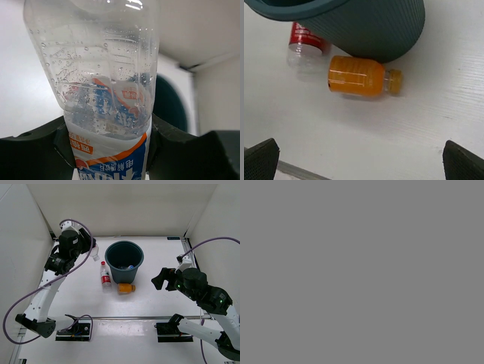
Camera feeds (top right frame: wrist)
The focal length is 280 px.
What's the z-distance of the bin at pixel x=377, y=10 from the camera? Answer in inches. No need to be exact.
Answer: 12
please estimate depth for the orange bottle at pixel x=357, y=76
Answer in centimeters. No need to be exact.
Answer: 44
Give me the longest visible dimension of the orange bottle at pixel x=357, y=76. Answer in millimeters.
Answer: 120
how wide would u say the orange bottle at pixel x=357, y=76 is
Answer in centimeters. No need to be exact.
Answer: 6
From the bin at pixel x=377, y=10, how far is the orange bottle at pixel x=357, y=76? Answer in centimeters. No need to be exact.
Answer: 14
